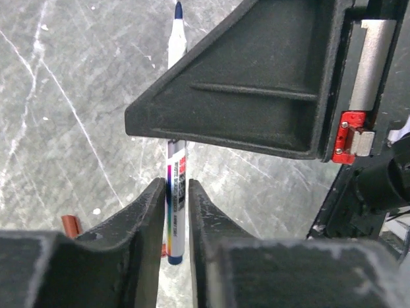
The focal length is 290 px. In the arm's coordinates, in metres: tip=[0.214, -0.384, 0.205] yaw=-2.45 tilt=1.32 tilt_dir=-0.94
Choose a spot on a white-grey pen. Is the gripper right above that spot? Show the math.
White-grey pen: at (177, 190)
Going straight down, the gripper lands at: (177, 184)
Offset right in the picture ≈ -0.002 m
Offset up in the picture ≈ -0.007 m
Picture right, in the arm's axes = (cos(yaw), sin(yaw)) = (cos(-2.45), sin(-2.45)) = (-0.770, -0.638)
Picture up, in the arm's axes = (-sin(yaw), cos(yaw)) = (0.638, -0.770)
Move = offset right × picture right + offset up × picture up = -0.002 × (-0.770, -0.638) + (-0.007) × (0.638, -0.770) = (-0.003, 0.007) m
Goal = tip + move = (0.214, -0.384) + (-0.003, 0.007) = (0.211, -0.377) m
Length of the move = √((-0.003)² + 0.007²) = 0.008 m
Lined up (within 0.02 m)? 0.008 < 0.02, so yes
